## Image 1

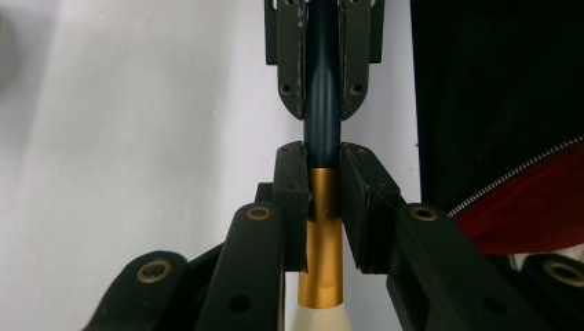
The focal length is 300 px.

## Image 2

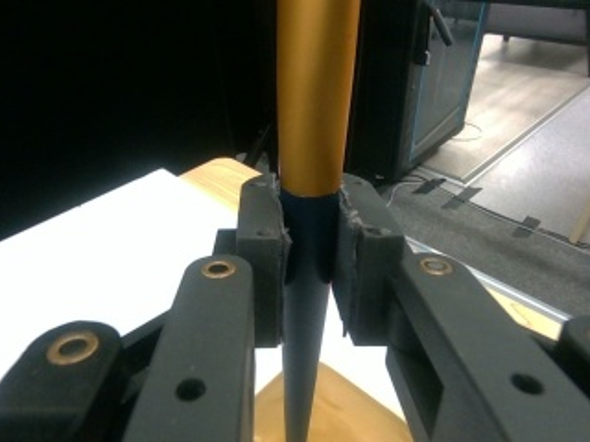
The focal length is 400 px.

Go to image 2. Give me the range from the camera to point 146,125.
I'd estimate 102.7 cm.
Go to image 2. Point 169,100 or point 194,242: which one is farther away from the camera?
The more distant is point 169,100.
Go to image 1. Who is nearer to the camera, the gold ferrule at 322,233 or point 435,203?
The gold ferrule at 322,233 is closest.
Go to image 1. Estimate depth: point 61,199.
It's about 19.0 cm away.
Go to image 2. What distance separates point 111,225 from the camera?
Maybe 46.2 cm.
